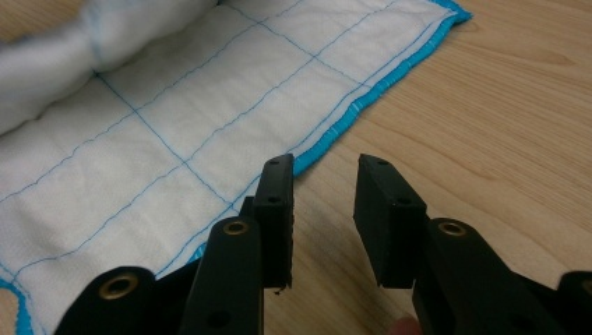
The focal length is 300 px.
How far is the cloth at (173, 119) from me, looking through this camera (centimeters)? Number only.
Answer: 15.9
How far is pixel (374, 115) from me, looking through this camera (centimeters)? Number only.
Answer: 15.2
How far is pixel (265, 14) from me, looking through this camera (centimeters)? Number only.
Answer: 20.2
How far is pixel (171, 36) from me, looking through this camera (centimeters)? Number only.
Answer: 19.5
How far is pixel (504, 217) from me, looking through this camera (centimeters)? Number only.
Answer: 12.2
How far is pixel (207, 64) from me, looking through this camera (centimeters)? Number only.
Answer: 17.9
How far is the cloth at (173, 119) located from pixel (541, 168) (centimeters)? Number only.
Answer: 17.5
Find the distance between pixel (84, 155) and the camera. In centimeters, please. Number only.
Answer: 15.0
